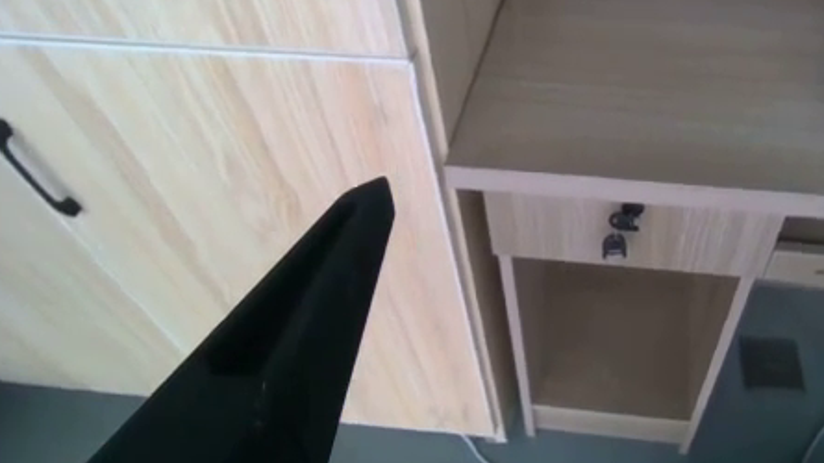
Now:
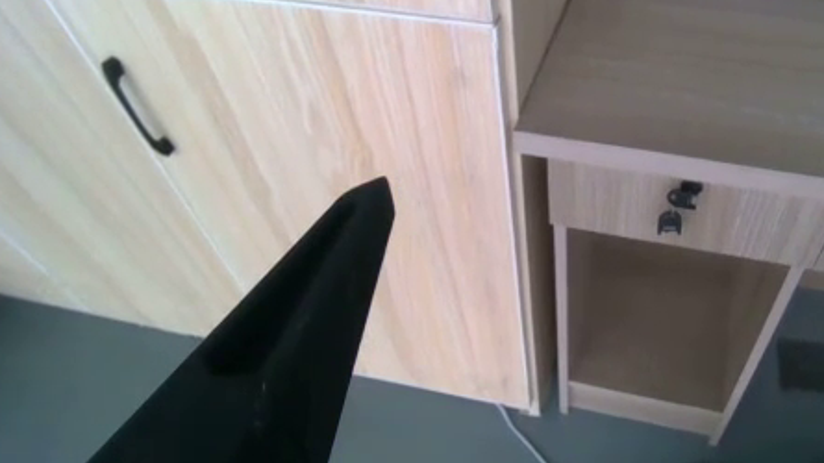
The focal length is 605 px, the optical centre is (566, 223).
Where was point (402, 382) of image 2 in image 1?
[358, 422]
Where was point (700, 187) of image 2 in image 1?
[642, 209]
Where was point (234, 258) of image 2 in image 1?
[165, 317]
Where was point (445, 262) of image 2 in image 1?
[389, 301]
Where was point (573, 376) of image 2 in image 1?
[535, 400]
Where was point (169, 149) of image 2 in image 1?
[75, 209]
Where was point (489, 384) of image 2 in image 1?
[450, 415]
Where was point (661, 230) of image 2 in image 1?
[607, 253]
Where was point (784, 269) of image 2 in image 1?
[734, 280]
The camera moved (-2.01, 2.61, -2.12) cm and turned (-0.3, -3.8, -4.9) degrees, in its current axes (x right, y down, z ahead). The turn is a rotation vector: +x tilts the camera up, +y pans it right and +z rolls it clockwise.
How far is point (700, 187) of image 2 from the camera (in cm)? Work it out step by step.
Same point in image 1: (642, 209)
Lens distortion: small
With the camera's turn undone = (642, 209) rotated by (0.3, 3.8, 4.9) degrees = (684, 214)
Parallax in y = 214 - 187 = 27 px
Pixels from centre = 214 - 223 = -9 px
Depth = (focal length * move down - pixels from centre * move ahead) / parallax = (605 * 2.61 - (-9) * (-2.12)) / 27 = (1579.05 - 19.08) / 27 = 1559.97 / 27 = 57.8 cm
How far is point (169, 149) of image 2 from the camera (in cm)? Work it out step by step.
Same point in image 1: (75, 209)
Lens distortion: too large to triangulate
Depth by eye: about 73.6 cm
